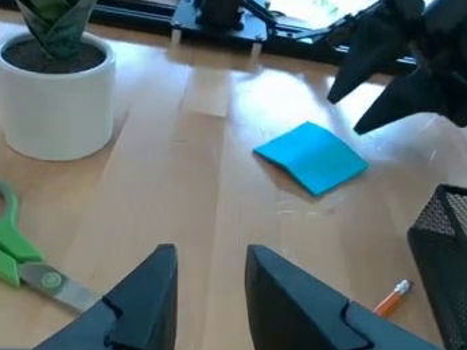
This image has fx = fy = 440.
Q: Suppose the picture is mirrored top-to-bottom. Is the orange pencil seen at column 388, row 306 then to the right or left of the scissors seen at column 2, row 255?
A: right
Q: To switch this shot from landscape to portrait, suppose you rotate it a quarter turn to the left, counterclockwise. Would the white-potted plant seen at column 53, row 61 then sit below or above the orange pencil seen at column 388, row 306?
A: below
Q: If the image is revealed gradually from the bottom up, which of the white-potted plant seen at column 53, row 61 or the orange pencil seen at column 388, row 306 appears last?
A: the white-potted plant
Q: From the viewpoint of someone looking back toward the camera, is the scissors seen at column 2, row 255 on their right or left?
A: right
